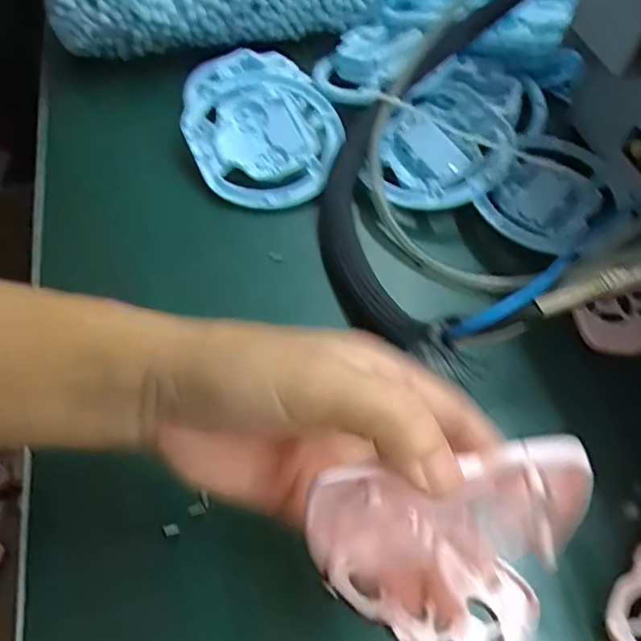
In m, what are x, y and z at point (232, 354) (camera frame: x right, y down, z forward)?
(-0.028, 0.011, 0.187)

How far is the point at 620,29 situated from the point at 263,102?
227 mm

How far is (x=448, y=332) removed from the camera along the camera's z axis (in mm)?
302

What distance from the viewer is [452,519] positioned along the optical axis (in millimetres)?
194

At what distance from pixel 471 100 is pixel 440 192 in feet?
0.277

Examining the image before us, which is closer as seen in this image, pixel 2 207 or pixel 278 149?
pixel 278 149

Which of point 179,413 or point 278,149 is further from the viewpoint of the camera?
point 278,149

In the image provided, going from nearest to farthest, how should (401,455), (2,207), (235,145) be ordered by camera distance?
(401,455), (235,145), (2,207)

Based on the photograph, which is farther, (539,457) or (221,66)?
(221,66)

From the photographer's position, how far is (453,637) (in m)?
0.257

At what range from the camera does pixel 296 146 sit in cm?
40.8

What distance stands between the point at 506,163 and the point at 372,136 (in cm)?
9.1

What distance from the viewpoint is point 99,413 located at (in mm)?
205

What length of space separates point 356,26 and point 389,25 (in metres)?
0.032

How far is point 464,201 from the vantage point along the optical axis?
0.383 metres

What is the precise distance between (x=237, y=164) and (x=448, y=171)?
146mm

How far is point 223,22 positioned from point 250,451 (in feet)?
1.320

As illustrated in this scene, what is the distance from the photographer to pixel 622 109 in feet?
1.256

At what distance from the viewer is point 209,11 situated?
0.452m

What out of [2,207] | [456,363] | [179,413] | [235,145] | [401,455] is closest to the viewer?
[401,455]

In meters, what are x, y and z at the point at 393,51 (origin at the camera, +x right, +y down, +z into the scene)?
(0.054, -0.200, 0.441)

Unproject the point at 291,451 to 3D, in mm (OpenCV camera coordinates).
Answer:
(-10, 45, 203)

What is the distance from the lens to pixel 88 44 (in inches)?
17.60
